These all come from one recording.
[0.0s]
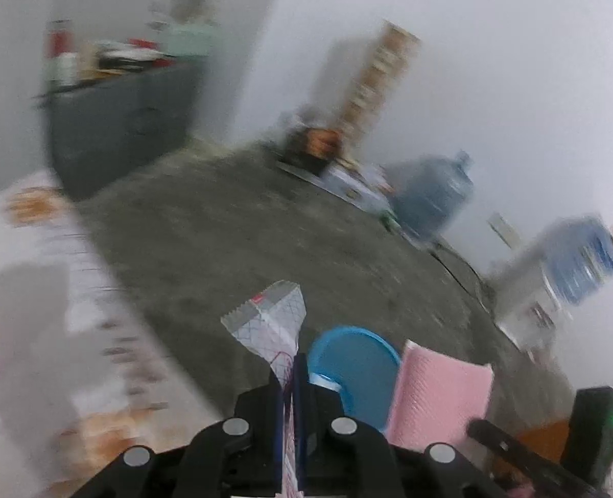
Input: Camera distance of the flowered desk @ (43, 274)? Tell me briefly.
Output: About 24.5 cm.
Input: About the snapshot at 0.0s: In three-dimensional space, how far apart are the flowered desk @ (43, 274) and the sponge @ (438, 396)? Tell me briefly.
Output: Just about 39.6 cm.
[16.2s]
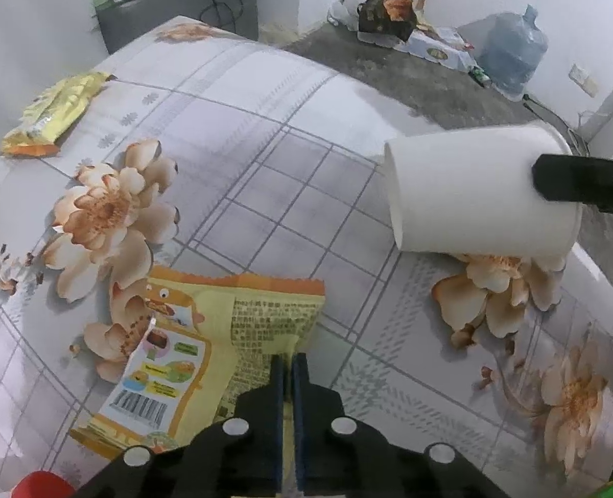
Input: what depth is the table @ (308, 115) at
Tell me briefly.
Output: The table @ (308, 115) sits about 19.6 cm away.
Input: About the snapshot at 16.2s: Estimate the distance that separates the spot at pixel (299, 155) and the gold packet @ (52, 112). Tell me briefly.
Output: My estimate is 19.4 cm.
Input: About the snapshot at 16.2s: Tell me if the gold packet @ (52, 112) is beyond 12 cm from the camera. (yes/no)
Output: Yes.
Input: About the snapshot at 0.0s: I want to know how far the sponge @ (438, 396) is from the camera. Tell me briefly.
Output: Roughly 21.1 cm.
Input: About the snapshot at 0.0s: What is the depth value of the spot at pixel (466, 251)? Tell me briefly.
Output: About 153.4 cm.
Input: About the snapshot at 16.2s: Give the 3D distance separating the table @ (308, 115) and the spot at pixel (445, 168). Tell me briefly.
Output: 11.6 cm
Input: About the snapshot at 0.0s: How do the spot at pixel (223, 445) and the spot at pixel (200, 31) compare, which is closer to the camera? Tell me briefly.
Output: The spot at pixel (223, 445) is in front.
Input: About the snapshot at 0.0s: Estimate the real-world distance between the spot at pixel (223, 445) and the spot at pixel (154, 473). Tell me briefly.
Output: The distance is about 1.9 cm.
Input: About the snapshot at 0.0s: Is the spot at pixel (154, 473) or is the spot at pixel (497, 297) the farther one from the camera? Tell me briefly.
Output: The spot at pixel (497, 297) is further away.
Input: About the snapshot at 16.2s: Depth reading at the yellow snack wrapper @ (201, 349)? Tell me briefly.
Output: Maybe 12.8 cm.
